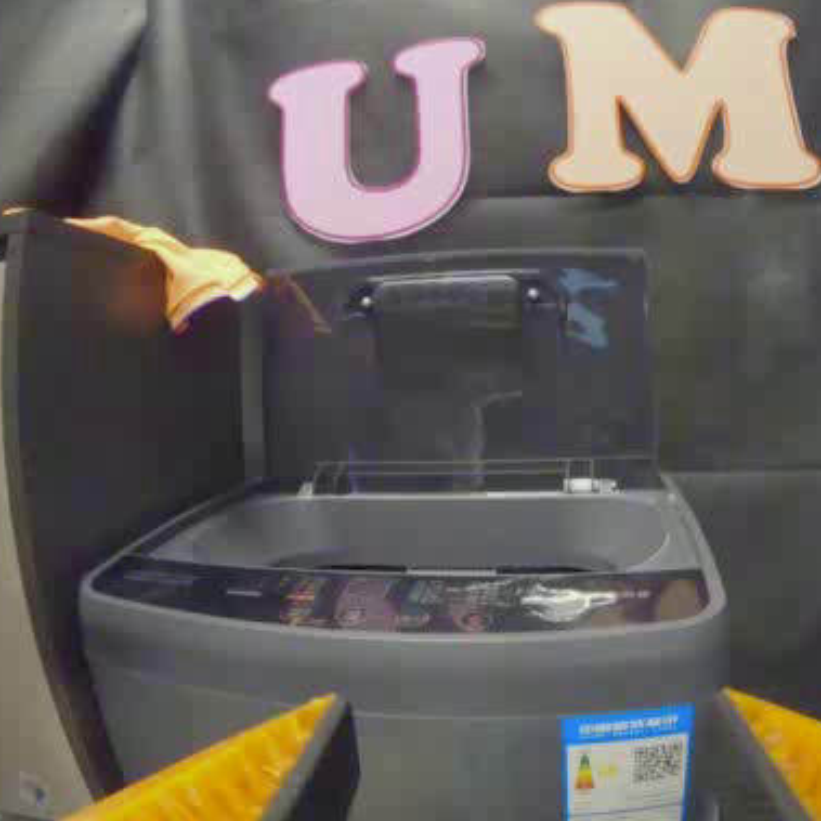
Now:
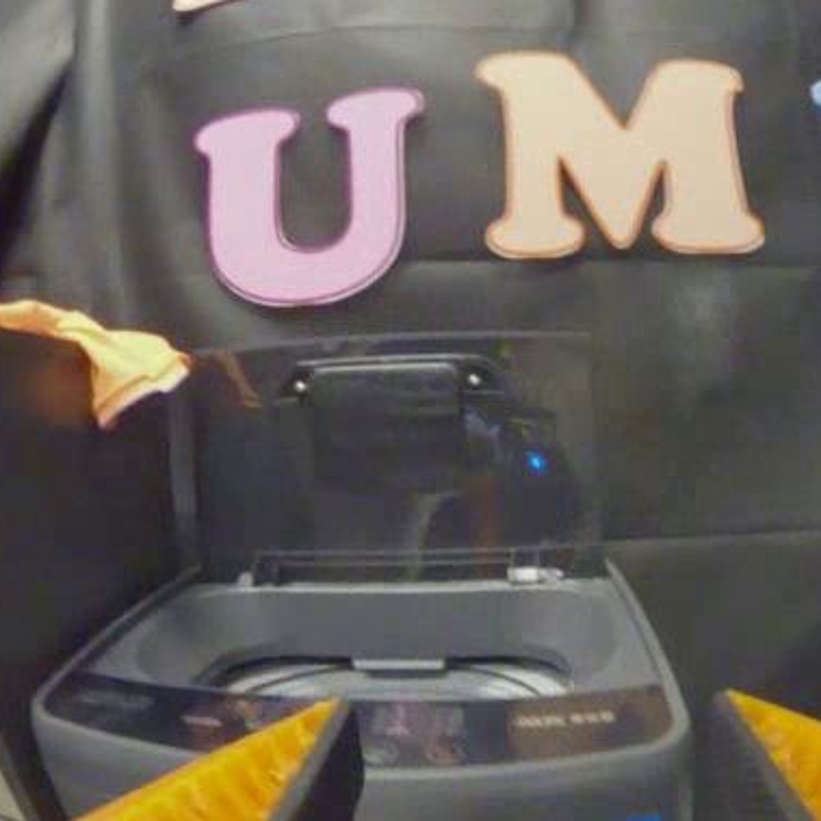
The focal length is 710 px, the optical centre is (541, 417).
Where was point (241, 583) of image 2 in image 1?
[303, 492]
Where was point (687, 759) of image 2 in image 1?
[726, 653]
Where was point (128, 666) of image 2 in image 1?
[180, 553]
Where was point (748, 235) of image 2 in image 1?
[807, 172]
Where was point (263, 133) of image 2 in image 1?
[332, 83]
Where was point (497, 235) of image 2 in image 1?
[559, 169]
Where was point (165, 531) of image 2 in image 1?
[232, 444]
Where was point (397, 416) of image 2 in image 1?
[457, 329]
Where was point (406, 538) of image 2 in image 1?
[466, 447]
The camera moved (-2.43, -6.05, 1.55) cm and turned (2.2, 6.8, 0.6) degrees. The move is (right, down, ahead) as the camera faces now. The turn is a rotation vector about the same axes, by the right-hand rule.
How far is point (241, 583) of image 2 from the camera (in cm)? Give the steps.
Same point in image 1: (303, 492)
Lens distortion: too large to triangulate
Depth ~ 54.9 cm
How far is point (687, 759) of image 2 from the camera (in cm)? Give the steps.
Same point in image 1: (726, 653)
Lens distortion: too large to triangulate
Depth ~ 32.2 cm
